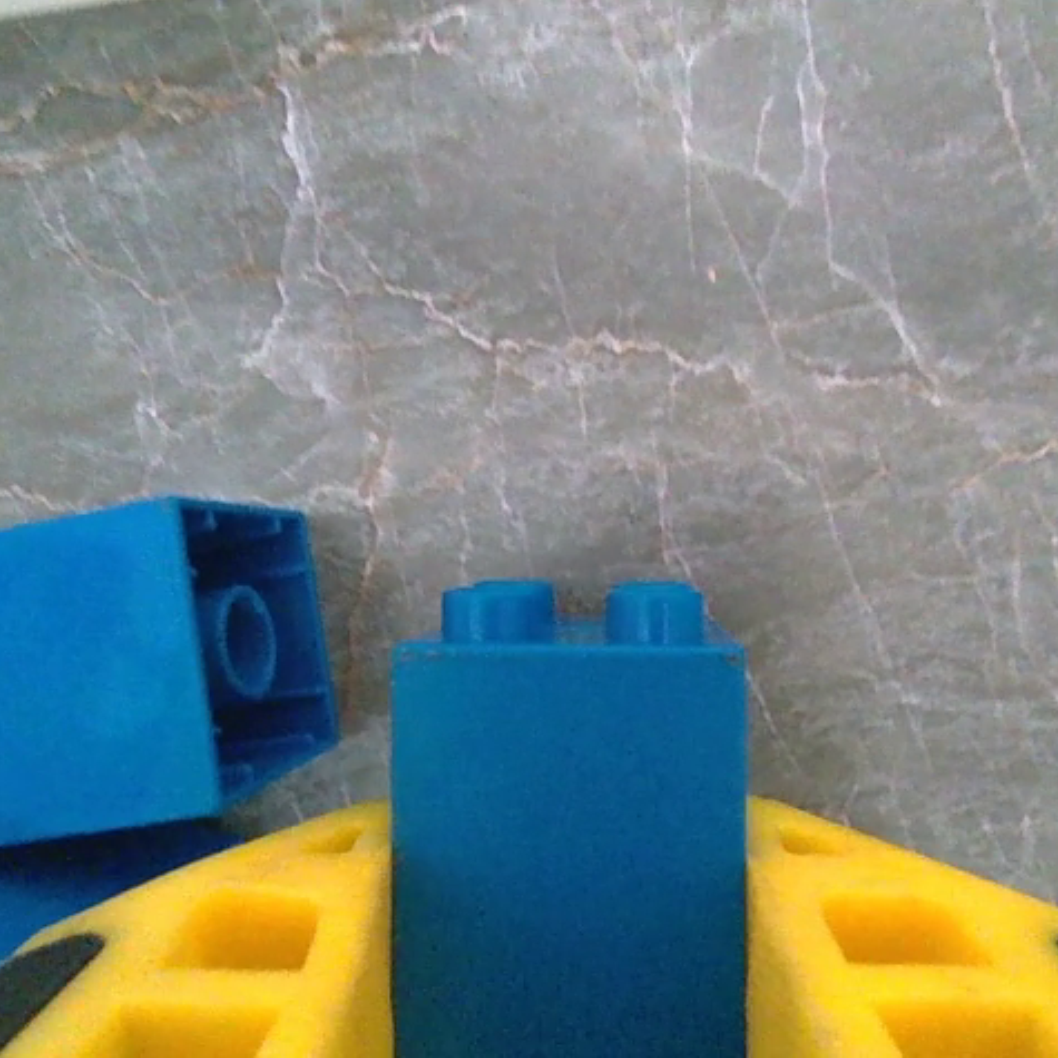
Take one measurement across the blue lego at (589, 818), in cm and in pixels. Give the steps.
Physical size ≈ 3.1 cm
Edges: (393, 818), (747, 818)
Size in pixels = 747 - 393 = 354 px
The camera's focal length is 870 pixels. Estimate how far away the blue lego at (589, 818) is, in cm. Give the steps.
Depth = focal length × physical size / size in pixels = 870 × 3.1 / 354 = 7.6 cm
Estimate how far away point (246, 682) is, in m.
0.10
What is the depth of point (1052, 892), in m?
0.10
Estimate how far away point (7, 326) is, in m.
0.12
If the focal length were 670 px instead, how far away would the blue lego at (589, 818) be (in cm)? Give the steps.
Depth = focal length × physical size / size in pixels = 670 × 3.1 / 354 = 5.9 cm
